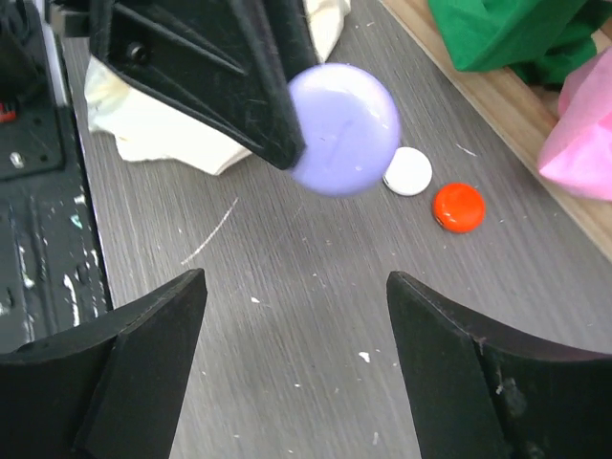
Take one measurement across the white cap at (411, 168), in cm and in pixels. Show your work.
Actual size ≈ 4.8 cm
Edge pixels: (399, 194), (420, 151)
Apparent size = √((420 − 399)² + (194 − 151)²) = 48 px
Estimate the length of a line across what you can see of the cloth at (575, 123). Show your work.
Actual size ≈ 10.5 cm
Edge pixels: (575, 71), (575, 194)
Apparent size = 194 − 71 = 123 px
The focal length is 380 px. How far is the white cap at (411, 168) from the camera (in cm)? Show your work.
Distance = focal length × actual size / apparent size = 380 × 4.8 / 48 = 38.0 cm
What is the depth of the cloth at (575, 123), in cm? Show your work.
Distance = focal length × actual size / apparent size = 380 × 10.5 / 123 = 32.4 cm
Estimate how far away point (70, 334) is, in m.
0.08
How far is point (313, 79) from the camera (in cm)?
12.8
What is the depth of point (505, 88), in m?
0.37
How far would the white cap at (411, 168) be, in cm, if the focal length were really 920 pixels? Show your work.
Distance = focal length × actual size / apparent size = 920 × 4.8 / 48 = 92.0 cm
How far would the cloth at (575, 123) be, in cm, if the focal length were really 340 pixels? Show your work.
Distance = focal length × actual size / apparent size = 340 × 10.5 / 123 = 29.0 cm
